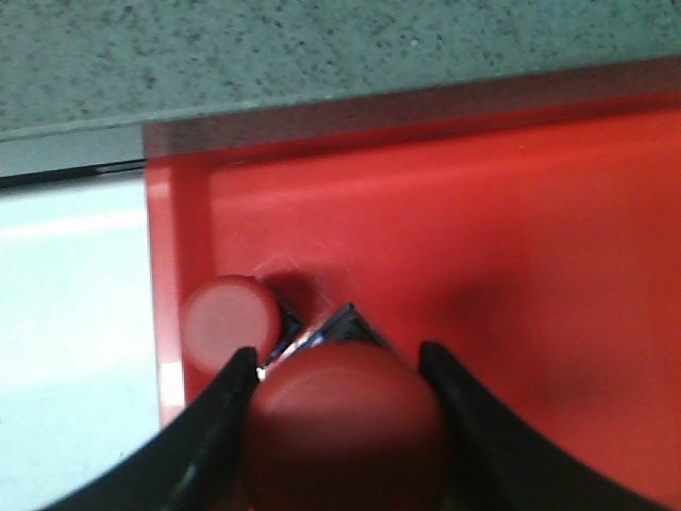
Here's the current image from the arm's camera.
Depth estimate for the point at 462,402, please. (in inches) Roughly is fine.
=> around 3 in
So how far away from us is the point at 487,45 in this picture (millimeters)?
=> around 198 mm
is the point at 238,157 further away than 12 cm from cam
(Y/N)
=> Y
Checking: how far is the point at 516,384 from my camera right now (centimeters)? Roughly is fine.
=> around 26 cm
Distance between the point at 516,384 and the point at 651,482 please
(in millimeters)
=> around 78 mm
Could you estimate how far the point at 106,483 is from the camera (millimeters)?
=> around 66 mm
